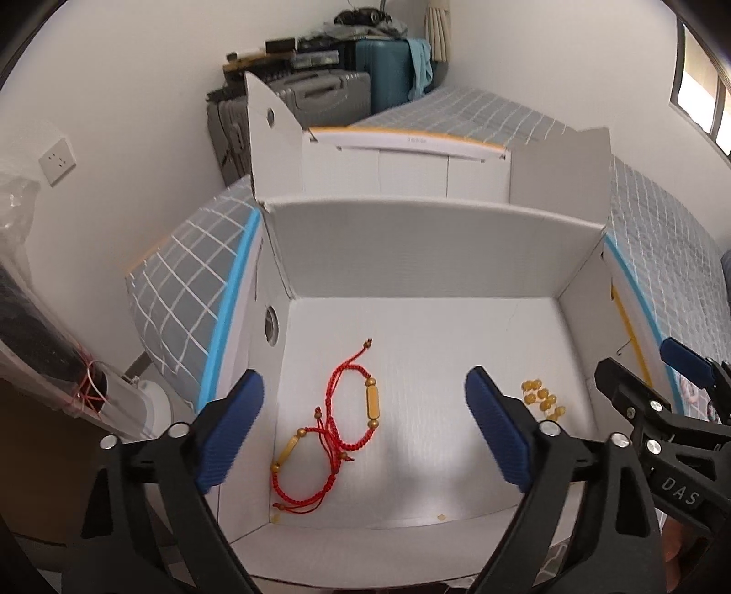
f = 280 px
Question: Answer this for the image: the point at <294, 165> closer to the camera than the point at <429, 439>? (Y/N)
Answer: N

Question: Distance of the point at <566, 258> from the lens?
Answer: 0.240 m

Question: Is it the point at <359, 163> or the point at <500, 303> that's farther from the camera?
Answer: The point at <359, 163>

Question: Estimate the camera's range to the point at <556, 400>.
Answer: 0.221 m

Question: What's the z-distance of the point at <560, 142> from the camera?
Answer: 0.256 m

